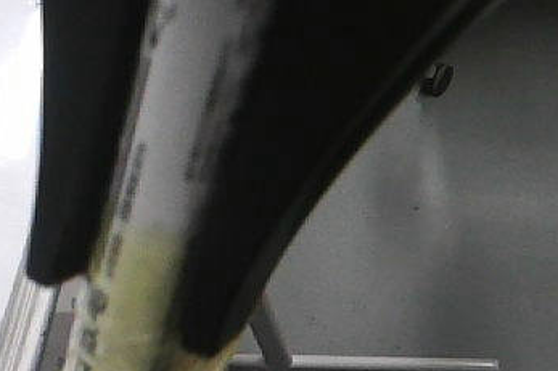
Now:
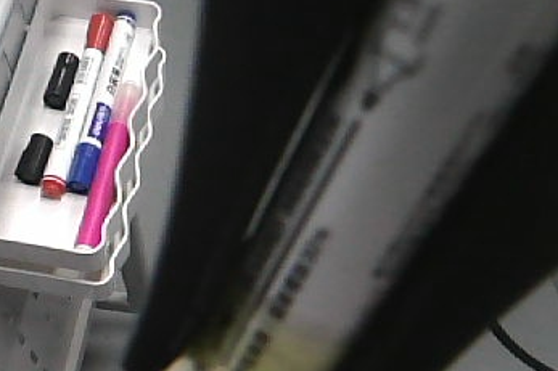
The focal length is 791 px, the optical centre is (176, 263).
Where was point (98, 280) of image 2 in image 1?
hidden
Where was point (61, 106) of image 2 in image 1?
hidden
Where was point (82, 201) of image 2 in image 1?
hidden
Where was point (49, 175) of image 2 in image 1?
hidden
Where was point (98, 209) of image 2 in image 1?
hidden
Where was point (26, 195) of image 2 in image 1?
hidden
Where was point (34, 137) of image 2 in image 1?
hidden
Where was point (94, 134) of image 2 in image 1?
hidden
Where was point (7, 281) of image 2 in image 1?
hidden
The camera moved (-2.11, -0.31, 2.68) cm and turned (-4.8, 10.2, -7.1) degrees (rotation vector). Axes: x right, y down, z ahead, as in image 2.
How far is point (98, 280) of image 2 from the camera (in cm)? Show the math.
Match in image 1: hidden, so can't triangulate
Depth ≈ 49.6 cm
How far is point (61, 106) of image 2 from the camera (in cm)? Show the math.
Match in image 1: hidden, so can't triangulate
Depth ≈ 52.0 cm
